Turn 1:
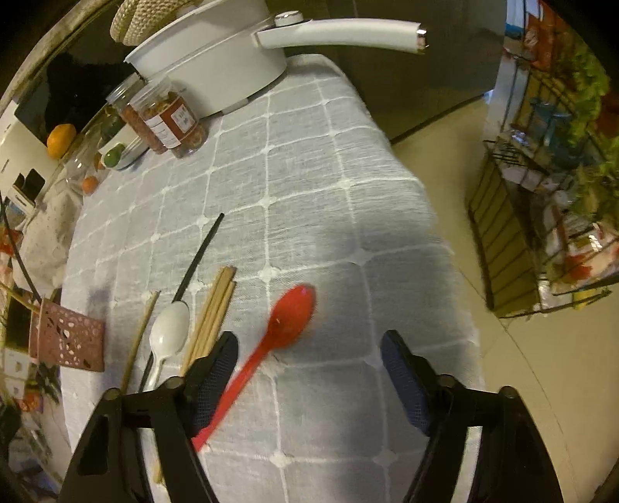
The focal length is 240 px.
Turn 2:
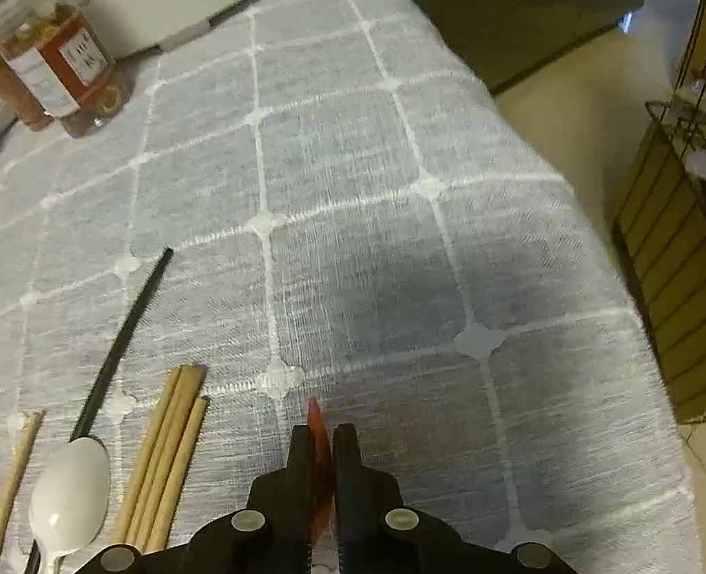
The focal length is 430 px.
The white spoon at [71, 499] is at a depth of 0.124 m.
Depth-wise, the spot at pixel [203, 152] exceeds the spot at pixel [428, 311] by 0.056 m.
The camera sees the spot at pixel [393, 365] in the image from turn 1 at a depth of 0.096 m.
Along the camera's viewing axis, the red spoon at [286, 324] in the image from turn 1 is 0.156 m out.
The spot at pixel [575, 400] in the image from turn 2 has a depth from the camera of 0.125 m.
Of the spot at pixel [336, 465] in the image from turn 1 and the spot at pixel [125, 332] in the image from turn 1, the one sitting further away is the spot at pixel [125, 332] in the image from turn 1.
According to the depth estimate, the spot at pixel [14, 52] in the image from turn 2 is 0.163 m from the camera.
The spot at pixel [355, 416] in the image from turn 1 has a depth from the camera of 0.129 m.
